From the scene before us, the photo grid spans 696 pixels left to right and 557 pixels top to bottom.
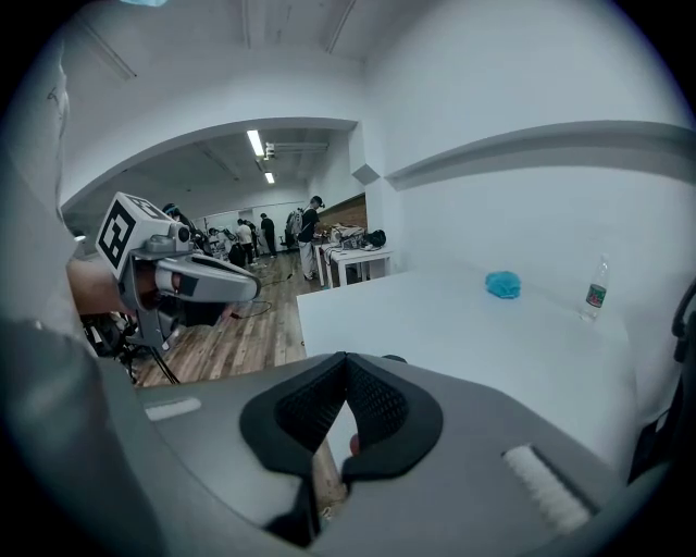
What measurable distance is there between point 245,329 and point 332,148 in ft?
11.866

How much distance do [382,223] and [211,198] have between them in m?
6.528

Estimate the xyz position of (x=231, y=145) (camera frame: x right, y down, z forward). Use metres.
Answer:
(-2.974, -3.318, 2.977)

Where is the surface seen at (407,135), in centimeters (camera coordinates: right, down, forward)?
(48.5, -115.4, 106.5)

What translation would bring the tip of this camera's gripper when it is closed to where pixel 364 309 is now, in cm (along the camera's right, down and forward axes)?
(6.4, 6.4, 45.3)

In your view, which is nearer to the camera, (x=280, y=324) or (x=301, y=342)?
(x=301, y=342)

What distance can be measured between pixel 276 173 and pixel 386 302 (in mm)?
6557

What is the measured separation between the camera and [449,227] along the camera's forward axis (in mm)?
1089

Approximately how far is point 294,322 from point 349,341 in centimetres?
161.1

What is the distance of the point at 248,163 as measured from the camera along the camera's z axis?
14.203 feet

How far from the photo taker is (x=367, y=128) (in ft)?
4.420

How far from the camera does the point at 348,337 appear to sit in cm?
42.6

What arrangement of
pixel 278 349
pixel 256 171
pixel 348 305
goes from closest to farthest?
pixel 348 305
pixel 278 349
pixel 256 171

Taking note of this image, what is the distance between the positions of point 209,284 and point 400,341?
1.336 feet

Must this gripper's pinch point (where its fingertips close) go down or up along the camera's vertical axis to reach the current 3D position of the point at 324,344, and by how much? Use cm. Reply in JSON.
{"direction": "down", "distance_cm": 12.5}

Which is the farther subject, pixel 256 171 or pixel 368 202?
pixel 256 171

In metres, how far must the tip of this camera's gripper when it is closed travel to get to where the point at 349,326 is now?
0.379

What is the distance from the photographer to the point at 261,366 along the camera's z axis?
120.2cm

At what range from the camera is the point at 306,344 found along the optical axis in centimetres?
41.0

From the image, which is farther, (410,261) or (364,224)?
(364,224)

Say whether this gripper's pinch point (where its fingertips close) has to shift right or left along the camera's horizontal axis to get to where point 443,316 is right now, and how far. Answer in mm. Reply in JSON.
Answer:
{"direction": "right", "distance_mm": 304}

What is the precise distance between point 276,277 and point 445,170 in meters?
3.680

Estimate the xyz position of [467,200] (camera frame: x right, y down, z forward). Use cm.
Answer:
(78.9, -49.9, 89.6)

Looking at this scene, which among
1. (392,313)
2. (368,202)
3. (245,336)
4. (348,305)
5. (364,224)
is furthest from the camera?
(364,224)

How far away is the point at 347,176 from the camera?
257.7 cm

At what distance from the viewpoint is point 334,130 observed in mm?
2607

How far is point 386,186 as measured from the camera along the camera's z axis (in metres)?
1.570
